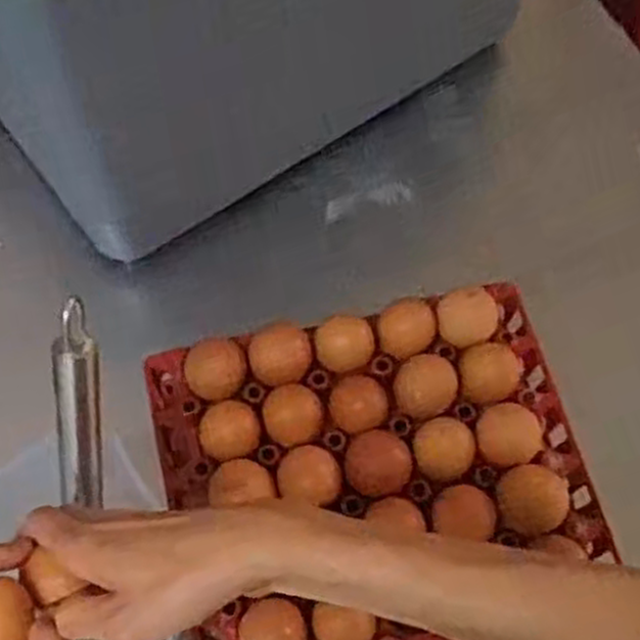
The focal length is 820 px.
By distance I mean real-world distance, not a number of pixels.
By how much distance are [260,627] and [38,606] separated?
0.140 m

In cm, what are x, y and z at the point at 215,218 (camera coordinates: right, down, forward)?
(-9.9, -9.5, 77.0)

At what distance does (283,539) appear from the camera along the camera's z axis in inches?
14.82

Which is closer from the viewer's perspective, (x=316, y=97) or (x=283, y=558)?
(x=283, y=558)

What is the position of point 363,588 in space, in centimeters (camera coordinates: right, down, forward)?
(2.0, 12.3, 36.9)

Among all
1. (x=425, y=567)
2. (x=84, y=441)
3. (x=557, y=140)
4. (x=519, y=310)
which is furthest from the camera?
(x=557, y=140)

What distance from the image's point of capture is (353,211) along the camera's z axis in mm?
784

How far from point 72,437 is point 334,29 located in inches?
18.18

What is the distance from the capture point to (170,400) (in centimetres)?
59.9

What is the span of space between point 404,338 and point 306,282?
0.211 metres

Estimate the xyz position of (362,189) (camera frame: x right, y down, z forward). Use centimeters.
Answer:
(3.9, -12.2, 78.2)

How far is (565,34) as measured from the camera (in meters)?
0.858

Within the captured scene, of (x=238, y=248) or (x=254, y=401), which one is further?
(x=238, y=248)

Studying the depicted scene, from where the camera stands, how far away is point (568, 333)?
71.7 cm

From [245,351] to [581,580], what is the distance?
0.943 ft

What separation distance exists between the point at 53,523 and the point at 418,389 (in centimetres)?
26.7

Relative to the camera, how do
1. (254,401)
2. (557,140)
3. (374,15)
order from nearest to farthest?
(254,401)
(374,15)
(557,140)

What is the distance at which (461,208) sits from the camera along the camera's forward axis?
0.786 m

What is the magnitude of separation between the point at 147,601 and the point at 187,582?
2.3 cm

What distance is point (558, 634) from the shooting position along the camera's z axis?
13.88 inches

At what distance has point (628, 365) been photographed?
2.210ft

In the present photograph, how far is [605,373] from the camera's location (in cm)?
69.1

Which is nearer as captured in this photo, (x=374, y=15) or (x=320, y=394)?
(x=320, y=394)
